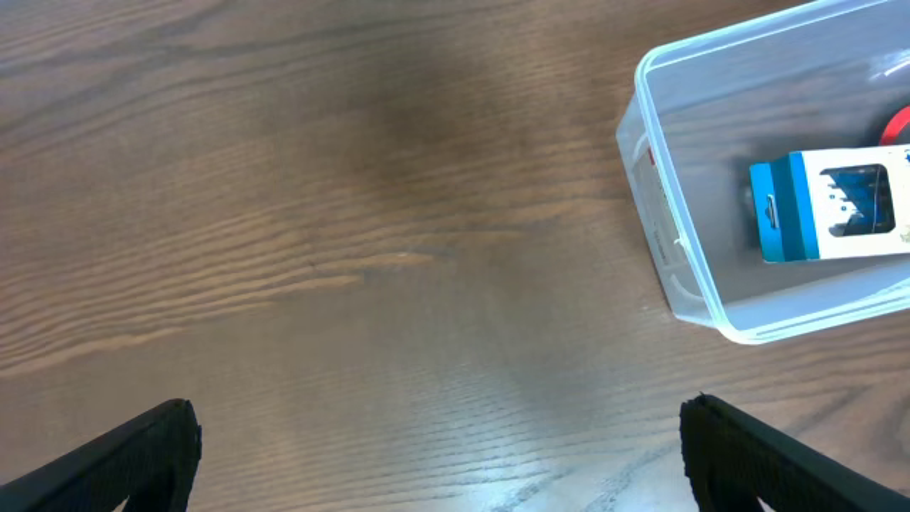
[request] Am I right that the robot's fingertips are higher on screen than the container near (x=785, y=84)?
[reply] no
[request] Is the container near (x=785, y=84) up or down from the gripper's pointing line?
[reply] up
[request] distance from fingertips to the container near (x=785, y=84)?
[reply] 0.422 meters
